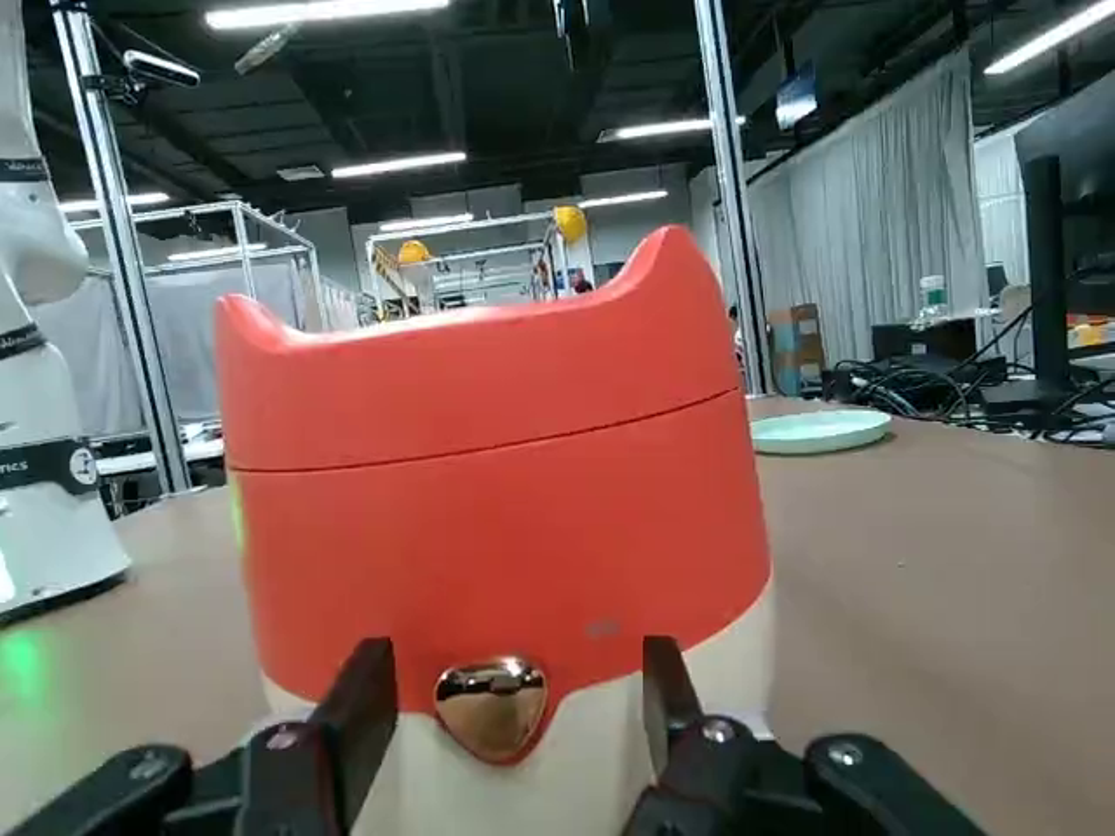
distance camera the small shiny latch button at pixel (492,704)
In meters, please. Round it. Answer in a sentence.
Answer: The distance between the lens and the small shiny latch button at pixel (492,704) is 0.15 meters.
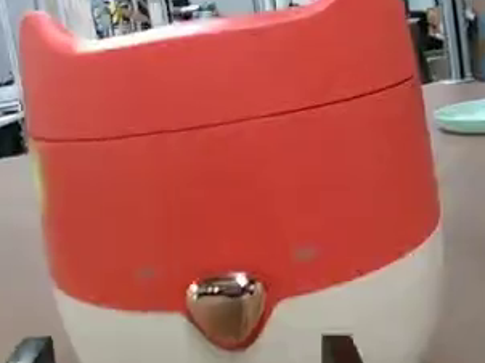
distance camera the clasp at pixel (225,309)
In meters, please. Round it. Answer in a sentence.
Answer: The distance between the lens and the clasp at pixel (225,309) is 0.20 meters.
